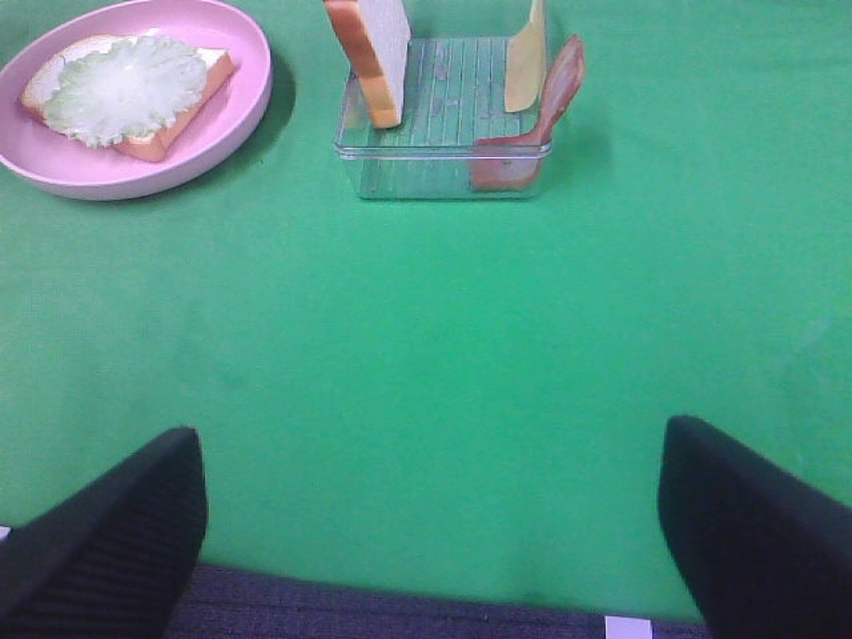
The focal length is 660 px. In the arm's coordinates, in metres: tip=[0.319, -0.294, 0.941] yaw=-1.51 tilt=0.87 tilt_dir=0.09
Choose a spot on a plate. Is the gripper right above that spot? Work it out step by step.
Plate: at (69, 169)
Going straight down, the gripper lands at: (434, 586)
Offset right in the picture ≈ -0.249 m
Offset up in the picture ≈ 0.272 m
Picture right, in the arm's axes = (cos(yaw), sin(yaw)) = (cos(-1.51), sin(-1.51)) = (0.061, -0.998)
Picture up, in the arm's axes = (-sin(yaw), cos(yaw)) = (0.998, 0.061)
Move = offset right × picture right + offset up × picture up = -0.249 × (0.061, -0.998) + 0.272 × (0.998, 0.061) = (0.256, 0.265) m
Target = tip + move = (0.319, -0.294) + (0.256, 0.265) = (0.575, -0.029) m
Length of the move = √(0.256² + 0.265²) = 0.368 m
Lined up (within 0.02 m)? 0.368 ≥ 0.02, so no
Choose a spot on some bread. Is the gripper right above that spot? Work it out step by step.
Bread: at (370, 27)
Going straight down, the gripper lands at: (434, 586)
Offset right in the picture ≈ -0.035 m
Offset up in the picture ≈ 0.318 m
Picture right, in the arm's axes = (cos(yaw), sin(yaw)) = (cos(-1.51), sin(-1.51)) = (0.061, -0.998)
Picture up, in the arm's axes = (-sin(yaw), cos(yaw)) = (0.998, 0.061)
Move = offset right × picture right + offset up × picture up = -0.035 × (0.061, -0.998) + 0.318 × (0.998, 0.061) = (0.315, 0.054) m
Target = tip + move = (0.319, -0.294) + (0.315, 0.054) = (0.634, -0.240) m
Length of the move = √(0.315² + 0.054²) = 0.320 m
Lined up (within 0.02 m)? 0.320 ≥ 0.02, so no
